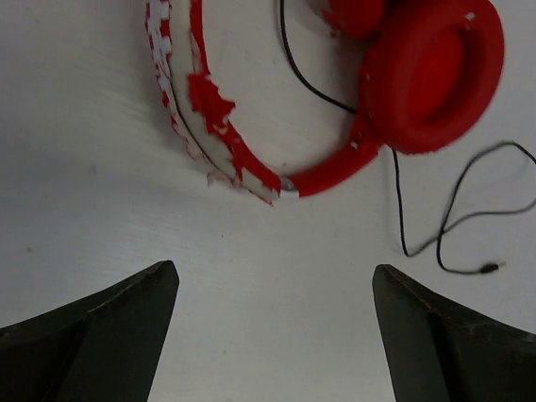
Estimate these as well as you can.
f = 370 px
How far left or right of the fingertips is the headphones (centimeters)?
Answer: 8.7 cm right.
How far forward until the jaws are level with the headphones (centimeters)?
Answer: 12.3 cm.
